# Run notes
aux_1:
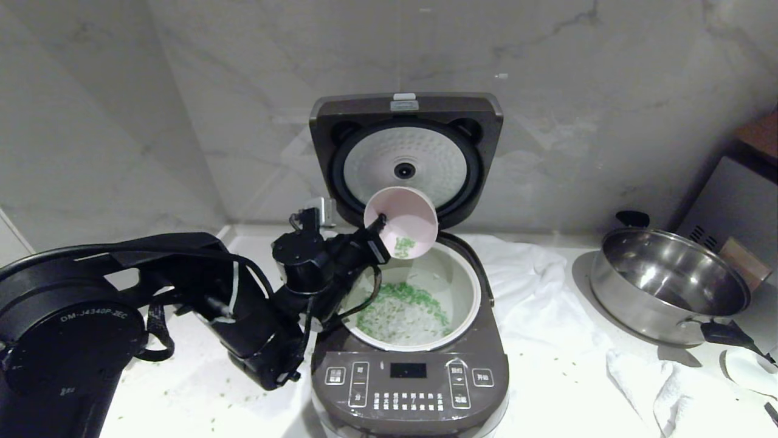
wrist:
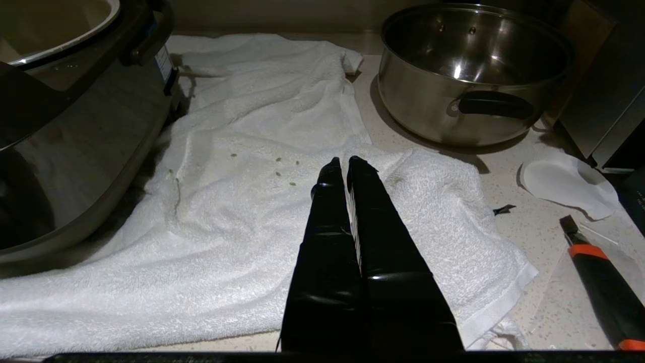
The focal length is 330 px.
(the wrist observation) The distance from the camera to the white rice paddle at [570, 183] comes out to 41 centimetres.
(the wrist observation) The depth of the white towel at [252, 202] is 38 centimetres.
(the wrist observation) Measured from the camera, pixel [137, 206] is 37 centimetres away.
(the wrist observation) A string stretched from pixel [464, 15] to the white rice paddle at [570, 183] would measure 30 centimetres.
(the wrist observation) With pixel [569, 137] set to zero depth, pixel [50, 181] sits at -19 centimetres.
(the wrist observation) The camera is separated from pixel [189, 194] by 39 centimetres.
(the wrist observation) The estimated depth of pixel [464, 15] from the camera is 52 centimetres.
